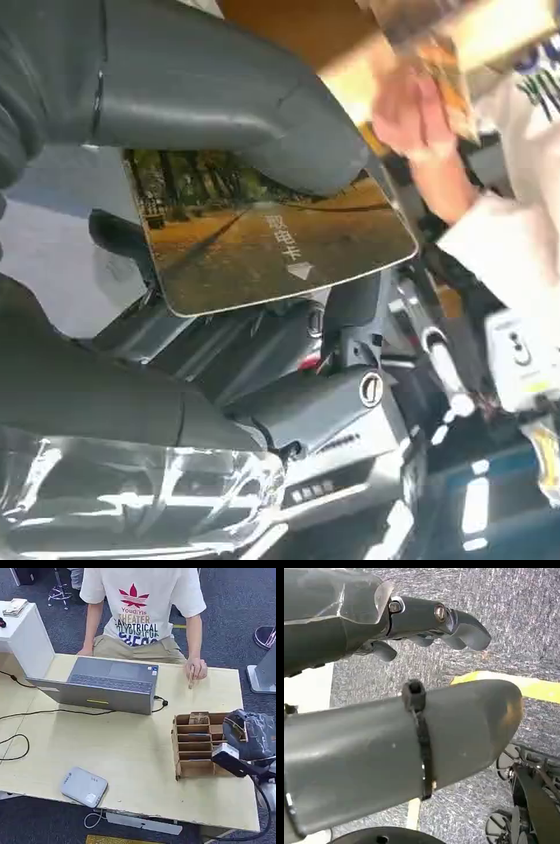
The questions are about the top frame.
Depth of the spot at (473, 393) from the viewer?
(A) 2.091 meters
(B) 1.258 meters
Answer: A
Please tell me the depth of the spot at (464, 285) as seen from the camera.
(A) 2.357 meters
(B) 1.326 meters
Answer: A
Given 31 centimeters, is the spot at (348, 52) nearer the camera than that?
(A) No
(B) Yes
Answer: B
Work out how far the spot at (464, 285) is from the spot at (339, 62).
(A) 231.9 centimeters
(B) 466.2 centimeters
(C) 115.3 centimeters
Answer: A
